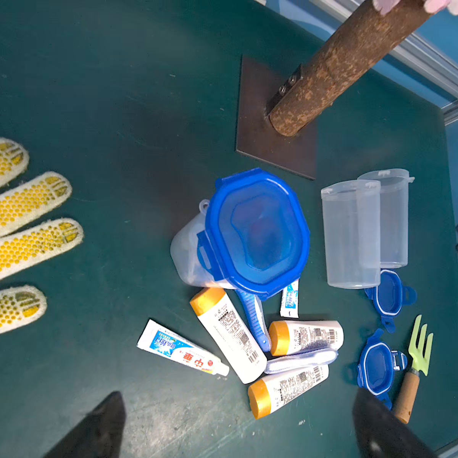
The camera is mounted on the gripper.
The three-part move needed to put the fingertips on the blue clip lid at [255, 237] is 1.3 centimeters to the right, 0.7 centimeters up and 11.6 centimeters forward.
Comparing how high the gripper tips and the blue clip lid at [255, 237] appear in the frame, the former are lower.
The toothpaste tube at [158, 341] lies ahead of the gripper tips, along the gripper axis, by 14.2 centimeters.
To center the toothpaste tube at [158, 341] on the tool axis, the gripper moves 8.5 centimeters to the left and 11.7 centimeters down.
